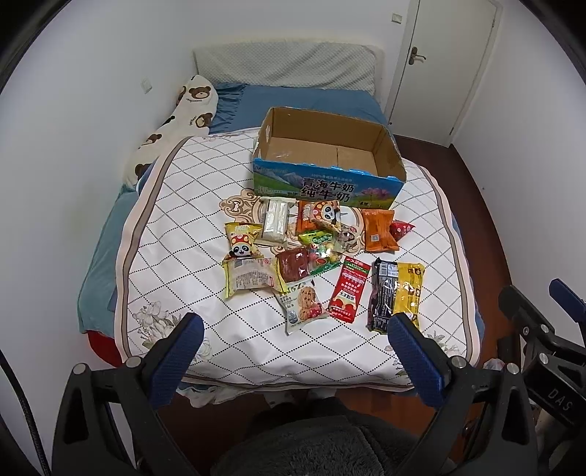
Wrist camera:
(1) Locate a bear-print pillow and estimate the distance from the camera (inches).
Solution: (176, 121), 39.7 inches
